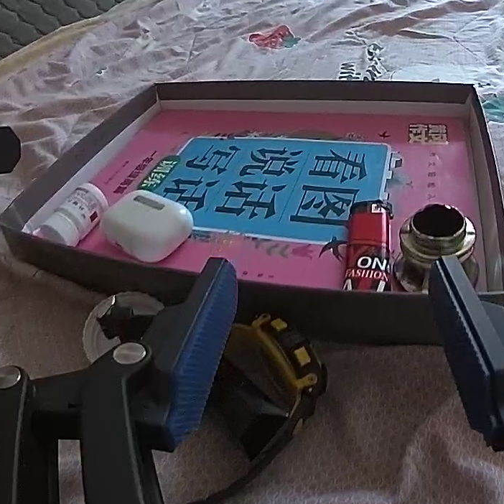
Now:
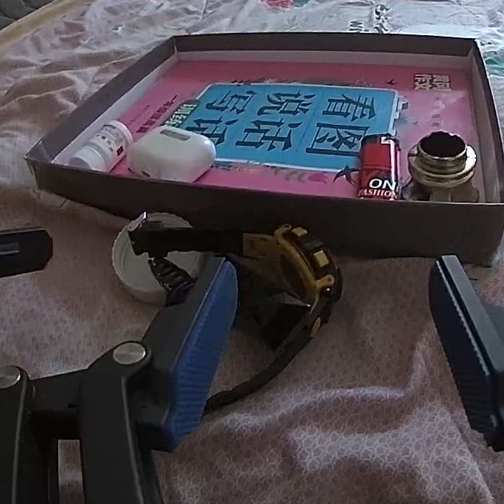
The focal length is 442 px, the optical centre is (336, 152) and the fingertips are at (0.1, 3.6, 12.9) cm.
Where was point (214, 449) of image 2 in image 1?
out of view
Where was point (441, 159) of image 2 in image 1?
[436, 239]
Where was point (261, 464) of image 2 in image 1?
out of view
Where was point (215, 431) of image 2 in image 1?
out of view
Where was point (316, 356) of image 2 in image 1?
[300, 453]
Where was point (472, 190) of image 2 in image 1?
[471, 266]
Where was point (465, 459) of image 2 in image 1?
out of view
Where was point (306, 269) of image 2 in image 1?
[286, 367]
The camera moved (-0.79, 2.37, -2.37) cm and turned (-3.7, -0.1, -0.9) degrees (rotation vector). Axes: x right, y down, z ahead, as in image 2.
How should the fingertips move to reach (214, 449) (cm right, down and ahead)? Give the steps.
In image 1: out of view, so can't triangulate
Depth by eye: about 13.5 cm
Right of the camera: about -4.6 cm
Down from the camera: about 11.2 cm
Offset = (right, down, depth) - fingertips = (-4.6, 11.2, 13.5) - (0.1, 3.6, 12.9) = (-4.7, 7.6, 0.6) cm
Between the fingers? no
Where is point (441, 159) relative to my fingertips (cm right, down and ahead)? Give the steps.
In image 1: (436, 239)
Lens distortion: small
With the camera's turn undone = (436, 239) rotated by (3.7, 0.1, 0.9) degrees = (435, 211)
Disparity in y = 211 - 159 = 52 px
Pixels from centre = 211 - 152 = 59 px
Depth = (focal length * move down - pixels from centre * move ahead) / disparity = (442 * 2.37 - 59 * (-2.37)) / 52 = (1047.54 - (-139.83)) / 52 = 1187.37 / 52 = 22.8 cm
Right of the camera: about 5.6 cm
Down from the camera: about 0.4 cm
Offset = (right, down, depth) - fingertips = (5.6, 0.4, 22.8) - (0.1, 3.6, 12.9) = (5.5, -3.2, 9.9) cm
Between the fingers? no
